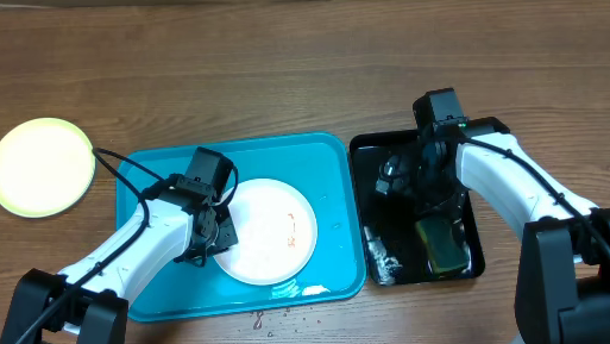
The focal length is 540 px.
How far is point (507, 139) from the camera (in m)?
0.619
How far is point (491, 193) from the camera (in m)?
0.589
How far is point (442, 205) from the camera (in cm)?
81.9
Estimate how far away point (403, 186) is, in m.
0.823
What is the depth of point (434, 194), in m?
0.793
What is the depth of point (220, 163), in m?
0.728
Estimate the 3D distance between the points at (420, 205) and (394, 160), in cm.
8.2
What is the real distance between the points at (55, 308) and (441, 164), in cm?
47.4
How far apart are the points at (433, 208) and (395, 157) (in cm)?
9.9
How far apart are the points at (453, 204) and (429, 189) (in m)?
0.063
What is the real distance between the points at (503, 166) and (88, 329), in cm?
43.9
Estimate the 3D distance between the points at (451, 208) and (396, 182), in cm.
9.0
